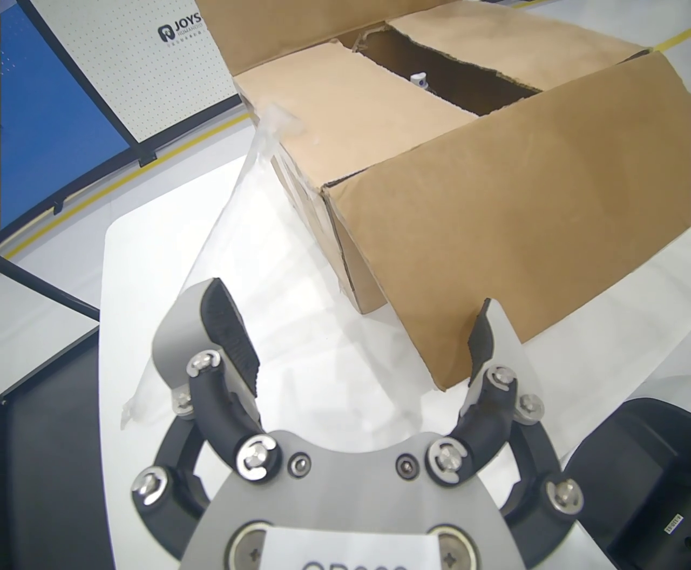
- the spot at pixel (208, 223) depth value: 39.1 centimetres
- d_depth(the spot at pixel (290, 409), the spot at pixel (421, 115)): 7.5 centimetres
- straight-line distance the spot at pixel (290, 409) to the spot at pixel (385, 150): 22.6 centimetres
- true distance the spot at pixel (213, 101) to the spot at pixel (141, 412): 227.8 centimetres
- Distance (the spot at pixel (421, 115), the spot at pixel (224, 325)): 16.7 centimetres
